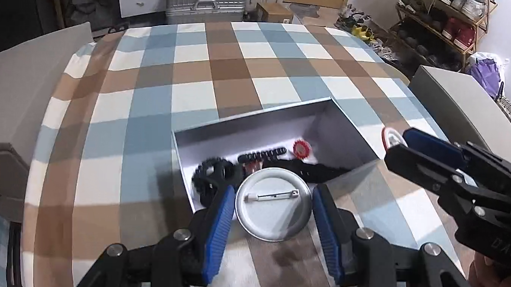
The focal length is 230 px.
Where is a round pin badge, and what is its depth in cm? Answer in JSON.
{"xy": [273, 208], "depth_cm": 12.1}
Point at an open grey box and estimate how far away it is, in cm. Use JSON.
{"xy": [235, 136], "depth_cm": 24.1}
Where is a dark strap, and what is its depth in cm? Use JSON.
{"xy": [318, 170], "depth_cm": 24.0}
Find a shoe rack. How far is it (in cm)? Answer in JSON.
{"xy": [447, 4], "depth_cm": 94.3}
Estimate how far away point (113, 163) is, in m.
0.225
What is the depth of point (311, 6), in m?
2.034
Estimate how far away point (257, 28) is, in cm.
50.5
